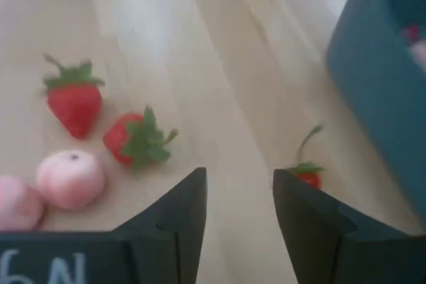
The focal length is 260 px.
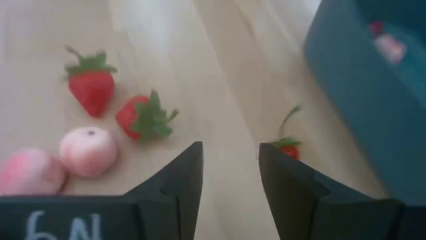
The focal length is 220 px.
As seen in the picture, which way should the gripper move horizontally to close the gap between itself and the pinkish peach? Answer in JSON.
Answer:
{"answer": "left"}
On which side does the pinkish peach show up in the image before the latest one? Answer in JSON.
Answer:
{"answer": "left"}
